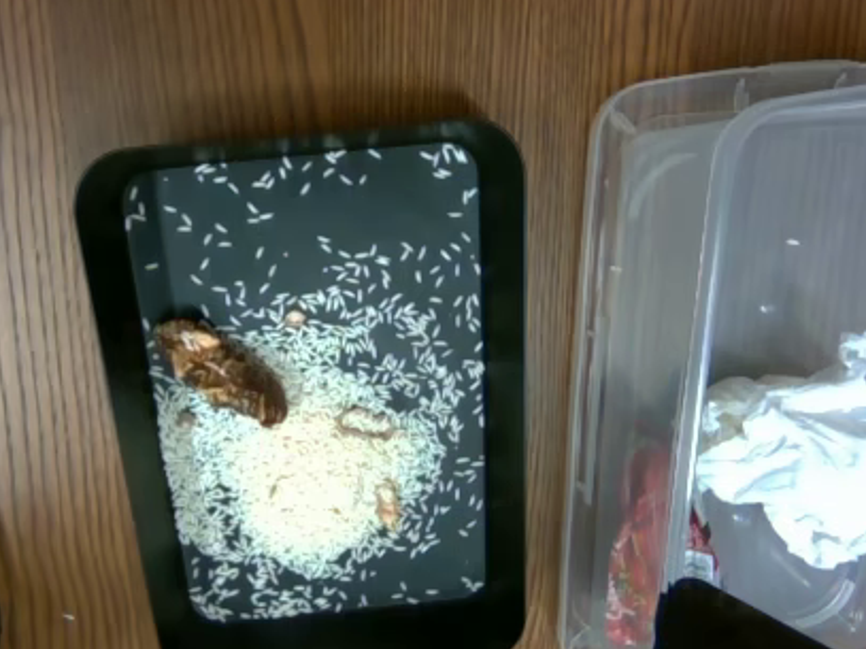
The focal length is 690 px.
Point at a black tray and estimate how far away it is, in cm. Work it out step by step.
Pixel: (126, 403)
Opposite edges: (115, 424), (526, 387)
Size in pixels = sqrt((526 - 115)**2 + (424 - 387)**2) = 413 px
Real size ~ 20.9 cm
Distance from the camera = focal length * real size / size in pixels = 690 * 20.9 / 413 = 34.9 cm
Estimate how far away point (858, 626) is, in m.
0.402
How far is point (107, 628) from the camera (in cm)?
39.1
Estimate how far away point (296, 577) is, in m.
0.382
